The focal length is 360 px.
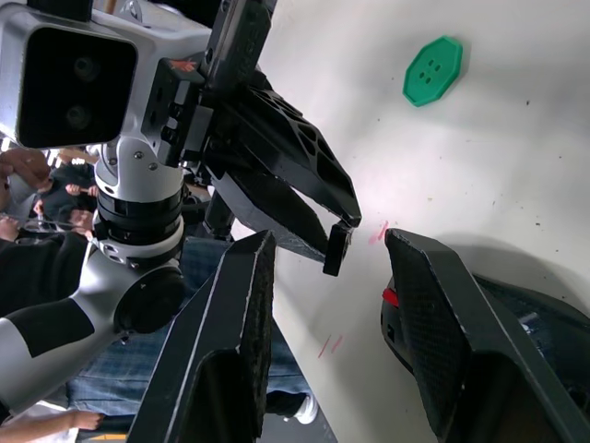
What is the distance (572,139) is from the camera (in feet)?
0.535

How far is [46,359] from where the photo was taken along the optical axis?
0.257 meters

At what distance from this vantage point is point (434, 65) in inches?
9.47

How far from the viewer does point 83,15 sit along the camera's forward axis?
125mm

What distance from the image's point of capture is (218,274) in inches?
2.82

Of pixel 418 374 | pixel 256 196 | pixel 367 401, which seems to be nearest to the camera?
pixel 418 374

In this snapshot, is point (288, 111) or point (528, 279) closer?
point (288, 111)

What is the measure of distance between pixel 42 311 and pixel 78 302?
0.024 m

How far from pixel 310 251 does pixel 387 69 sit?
0.229 metres

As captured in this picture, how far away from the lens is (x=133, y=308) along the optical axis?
0.930 feet

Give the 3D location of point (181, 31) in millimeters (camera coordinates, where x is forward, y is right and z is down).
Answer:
(147, -46, -76)

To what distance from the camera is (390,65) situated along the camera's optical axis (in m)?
0.292

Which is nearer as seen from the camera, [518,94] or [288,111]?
[288,111]

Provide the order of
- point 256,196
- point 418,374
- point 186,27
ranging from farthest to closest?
point 186,27 > point 256,196 > point 418,374

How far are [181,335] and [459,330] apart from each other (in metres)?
0.047

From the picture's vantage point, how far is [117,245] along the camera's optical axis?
257 mm

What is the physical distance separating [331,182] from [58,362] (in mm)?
265

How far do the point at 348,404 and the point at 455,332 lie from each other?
0.205 m

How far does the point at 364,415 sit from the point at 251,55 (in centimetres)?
21.2

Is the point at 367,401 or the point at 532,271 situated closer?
the point at 532,271

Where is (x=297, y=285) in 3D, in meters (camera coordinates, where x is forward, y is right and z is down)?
(0.320, 0.002, 0.059)

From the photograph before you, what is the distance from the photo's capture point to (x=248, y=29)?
12.5cm

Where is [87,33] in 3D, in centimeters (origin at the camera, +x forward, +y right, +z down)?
(11.4, -6.6, -5.9)
